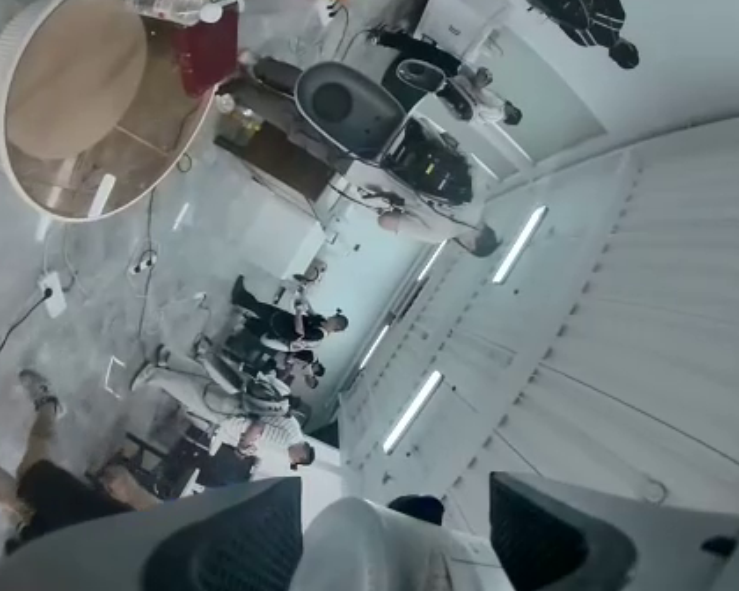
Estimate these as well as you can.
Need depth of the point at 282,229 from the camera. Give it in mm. 2881 mm
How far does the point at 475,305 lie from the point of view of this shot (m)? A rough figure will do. 3.74 m
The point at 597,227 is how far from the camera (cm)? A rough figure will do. 211 cm
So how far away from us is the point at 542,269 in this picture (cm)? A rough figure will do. 276 cm
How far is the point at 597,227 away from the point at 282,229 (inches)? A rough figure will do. 129 in
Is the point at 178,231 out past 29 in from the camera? yes
